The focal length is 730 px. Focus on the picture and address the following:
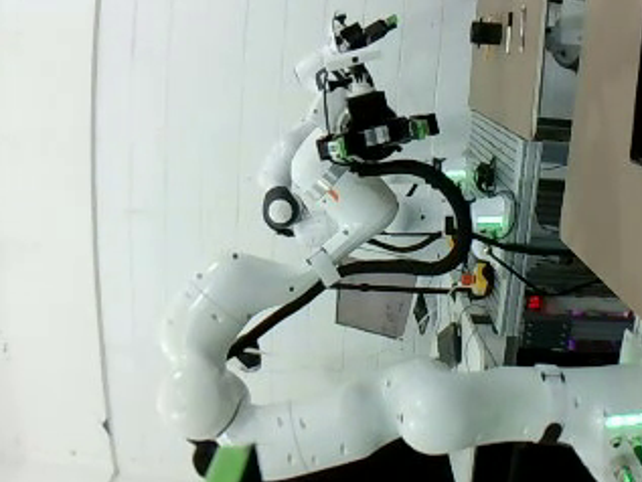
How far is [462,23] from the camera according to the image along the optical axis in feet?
11.200

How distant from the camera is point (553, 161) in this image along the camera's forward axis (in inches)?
80.71

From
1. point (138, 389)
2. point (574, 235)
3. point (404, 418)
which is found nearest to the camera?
point (404, 418)

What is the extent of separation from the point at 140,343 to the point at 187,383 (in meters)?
2.970

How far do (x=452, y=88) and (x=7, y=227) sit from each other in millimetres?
2439

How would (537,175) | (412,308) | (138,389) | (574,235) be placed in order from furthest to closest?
1. (138,389)
2. (412,308)
3. (537,175)
4. (574,235)

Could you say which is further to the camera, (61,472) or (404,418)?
(61,472)

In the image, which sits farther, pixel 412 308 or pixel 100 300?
pixel 100 300

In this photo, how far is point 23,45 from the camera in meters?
3.476

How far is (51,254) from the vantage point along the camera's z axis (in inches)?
144.78

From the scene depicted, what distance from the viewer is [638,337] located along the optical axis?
3.423 feet

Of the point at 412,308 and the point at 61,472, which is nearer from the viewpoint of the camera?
the point at 412,308

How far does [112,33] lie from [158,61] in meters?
0.293

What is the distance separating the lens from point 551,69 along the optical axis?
205.0 centimetres

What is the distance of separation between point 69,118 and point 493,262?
7.803 feet

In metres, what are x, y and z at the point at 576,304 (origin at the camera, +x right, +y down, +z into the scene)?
(0.846, 0.214, 2.301)

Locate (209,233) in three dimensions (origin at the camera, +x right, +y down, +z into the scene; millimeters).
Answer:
(-565, -36, 3632)

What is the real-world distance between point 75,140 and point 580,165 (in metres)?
3.065

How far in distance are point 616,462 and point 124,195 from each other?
3075mm

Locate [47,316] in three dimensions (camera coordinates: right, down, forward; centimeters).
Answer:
(-149.7, 39.9, 374.8)

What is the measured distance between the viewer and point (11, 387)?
3.843m

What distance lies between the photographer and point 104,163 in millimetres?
3586

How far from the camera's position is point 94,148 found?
140.44 inches
